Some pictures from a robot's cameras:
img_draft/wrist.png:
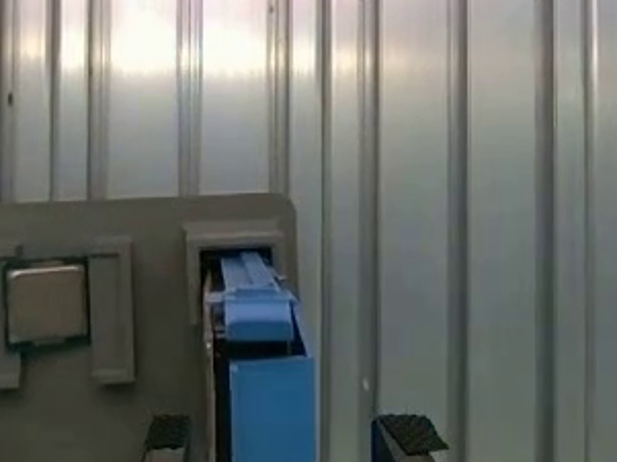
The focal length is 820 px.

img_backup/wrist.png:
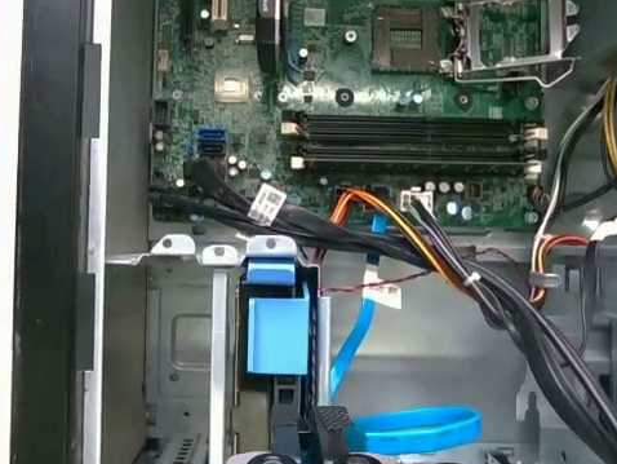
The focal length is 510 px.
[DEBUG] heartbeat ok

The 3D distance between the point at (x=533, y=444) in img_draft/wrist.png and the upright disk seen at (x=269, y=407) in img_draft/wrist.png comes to 21.8 centimetres.
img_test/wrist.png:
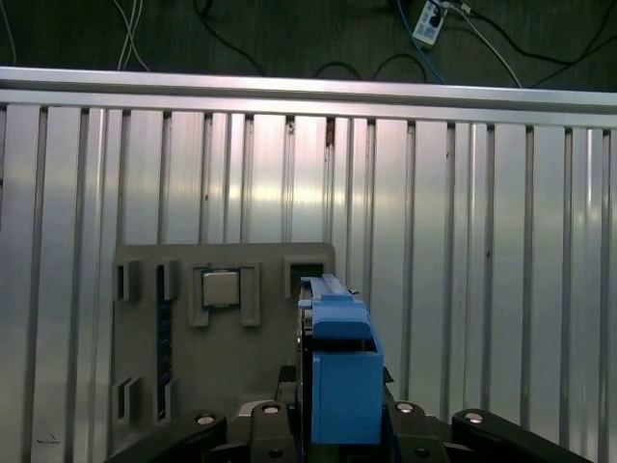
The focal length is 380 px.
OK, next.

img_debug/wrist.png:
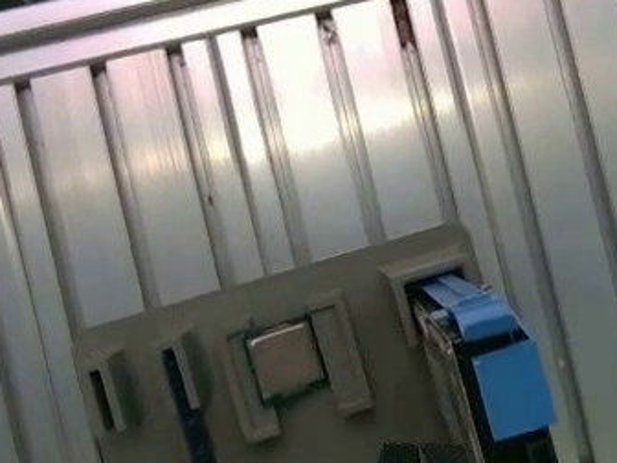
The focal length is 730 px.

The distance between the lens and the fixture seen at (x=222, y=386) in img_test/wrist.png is 35.8 centimetres.
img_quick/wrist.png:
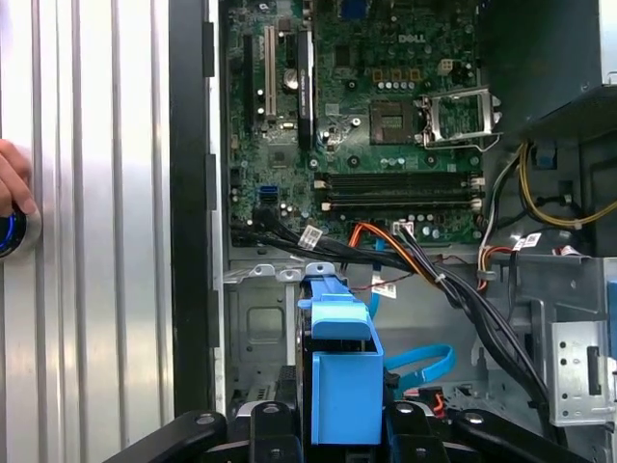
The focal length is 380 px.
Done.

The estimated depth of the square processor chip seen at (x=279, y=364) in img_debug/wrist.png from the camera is 36.3 centimetres.
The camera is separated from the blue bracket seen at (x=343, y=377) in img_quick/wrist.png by 11.2 centimetres.
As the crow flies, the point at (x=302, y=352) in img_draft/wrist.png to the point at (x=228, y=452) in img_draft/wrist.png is 3.0 centimetres.
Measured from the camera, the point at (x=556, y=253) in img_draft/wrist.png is 38.1 centimetres away.
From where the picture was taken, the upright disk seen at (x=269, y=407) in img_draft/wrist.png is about 20.3 centimetres away.
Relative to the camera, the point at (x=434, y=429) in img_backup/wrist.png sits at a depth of 19.2 centimetres.
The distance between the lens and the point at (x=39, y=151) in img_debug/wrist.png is 39.0 centimetres.
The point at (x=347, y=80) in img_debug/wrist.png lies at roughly 38.4 centimetres from the camera.
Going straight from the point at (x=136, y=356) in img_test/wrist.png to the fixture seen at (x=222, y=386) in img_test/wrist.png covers 8.4 centimetres.
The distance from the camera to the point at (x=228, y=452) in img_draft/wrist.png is 20.4 centimetres.
